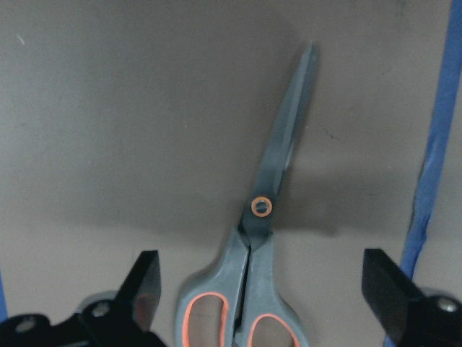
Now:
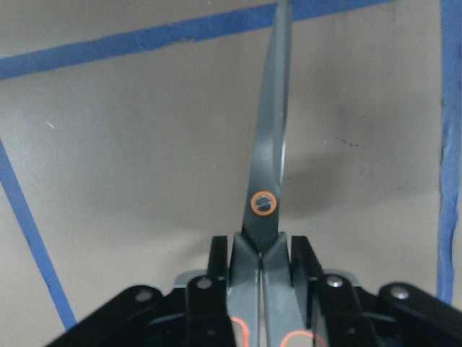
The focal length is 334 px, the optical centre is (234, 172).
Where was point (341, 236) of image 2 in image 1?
[302, 233]
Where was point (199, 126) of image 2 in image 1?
[180, 82]
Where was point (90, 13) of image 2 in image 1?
out of view
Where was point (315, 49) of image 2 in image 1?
[315, 27]
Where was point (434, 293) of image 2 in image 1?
hidden
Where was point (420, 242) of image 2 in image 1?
hidden
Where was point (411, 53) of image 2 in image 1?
[411, 55]
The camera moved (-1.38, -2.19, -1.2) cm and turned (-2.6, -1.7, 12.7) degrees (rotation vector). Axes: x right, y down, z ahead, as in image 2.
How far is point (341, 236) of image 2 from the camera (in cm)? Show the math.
Same point in image 1: (302, 233)
Lens distortion: small
Corrected for the turn = (302, 233) rotated by (2.6, 1.7, -12.7) degrees = (322, 200)
Parallax in y = 200 - 236 = -36 px
Pixels from centre = 200 - 172 = 28 px
Depth = (focal length * move down - pixels from centre * move ahead) / parallax = (334 * (-2.19) - 28 * (-1.2)) / (-36) = (-731.46 - (-33.6)) / (-36) = -697.86 / (-36) = 19.4 cm
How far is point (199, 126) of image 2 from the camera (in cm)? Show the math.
Same point in image 1: (180, 82)
Lens distortion: small
Corrected for the turn = (180, 82) rotated by (2.6, 1.7, -12.7) degrees = (169, 79)
Parallax in y = 79 - 126 = -47 px
Pixels from centre = 79 - 172 = -93 px
Depth = (focal length * move down - pixels from centre * move ahead) / parallax = (334 * (-2.19) - (-93) * (-1.2)) / (-47) = (-731.46 - 111.6) / (-47) = -843.06 / (-47) = 17.9 cm
